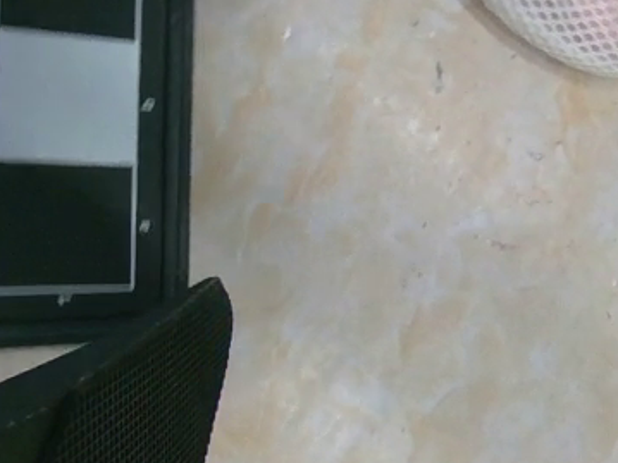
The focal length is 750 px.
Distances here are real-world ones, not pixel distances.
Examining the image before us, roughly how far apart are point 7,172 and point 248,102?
7.7 centimetres

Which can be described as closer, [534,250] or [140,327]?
[140,327]

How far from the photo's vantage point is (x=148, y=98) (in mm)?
229

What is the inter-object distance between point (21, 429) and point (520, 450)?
24.3 centimetres

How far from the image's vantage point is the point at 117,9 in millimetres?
225

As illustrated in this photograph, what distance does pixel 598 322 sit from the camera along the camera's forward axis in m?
0.298

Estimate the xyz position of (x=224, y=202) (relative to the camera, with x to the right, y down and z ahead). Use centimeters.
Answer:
(-2.7, -1.0, 25.6)

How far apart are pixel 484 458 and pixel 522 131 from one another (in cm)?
12.9

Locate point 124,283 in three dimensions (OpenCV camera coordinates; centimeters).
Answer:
(-5.1, 1.5, 22.8)

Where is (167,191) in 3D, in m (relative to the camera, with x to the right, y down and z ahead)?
(-0.040, -0.012, 0.229)

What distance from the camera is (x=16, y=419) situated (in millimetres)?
88

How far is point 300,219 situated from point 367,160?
0.106 feet

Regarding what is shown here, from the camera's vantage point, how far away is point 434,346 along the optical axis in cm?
27.8

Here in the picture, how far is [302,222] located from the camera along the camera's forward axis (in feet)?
0.863

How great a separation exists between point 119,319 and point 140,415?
11.9 cm

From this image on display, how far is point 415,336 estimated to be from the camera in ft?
0.906

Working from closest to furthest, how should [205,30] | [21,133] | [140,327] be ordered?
[140,327] → [21,133] → [205,30]

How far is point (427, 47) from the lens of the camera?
0.899ft

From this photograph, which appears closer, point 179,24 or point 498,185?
point 179,24

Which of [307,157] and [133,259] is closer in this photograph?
[133,259]

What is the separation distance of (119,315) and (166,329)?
110 mm

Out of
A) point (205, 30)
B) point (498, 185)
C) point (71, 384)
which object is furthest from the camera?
point (498, 185)

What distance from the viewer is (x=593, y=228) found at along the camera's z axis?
297mm
